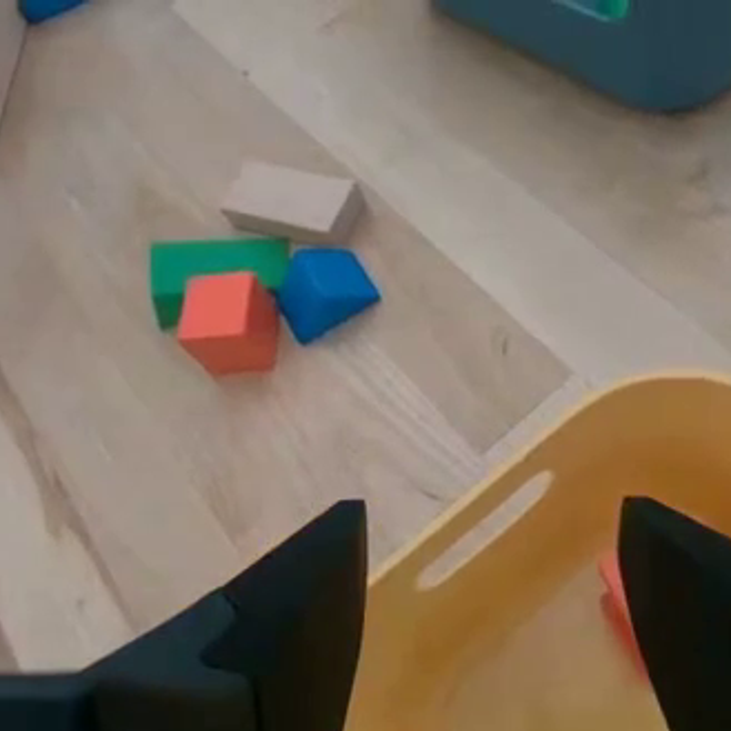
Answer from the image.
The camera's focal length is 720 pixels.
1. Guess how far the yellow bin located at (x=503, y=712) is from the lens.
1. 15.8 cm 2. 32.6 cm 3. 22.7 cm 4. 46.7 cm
3
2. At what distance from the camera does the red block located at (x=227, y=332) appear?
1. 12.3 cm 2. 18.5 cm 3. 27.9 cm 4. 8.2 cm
3
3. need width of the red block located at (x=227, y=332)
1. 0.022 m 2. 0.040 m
2
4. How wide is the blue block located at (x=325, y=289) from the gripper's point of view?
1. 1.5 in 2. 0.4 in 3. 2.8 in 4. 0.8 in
1
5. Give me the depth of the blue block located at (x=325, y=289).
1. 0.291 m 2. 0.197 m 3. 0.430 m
1
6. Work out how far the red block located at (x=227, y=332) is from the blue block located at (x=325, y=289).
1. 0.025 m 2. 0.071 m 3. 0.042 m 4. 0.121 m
3
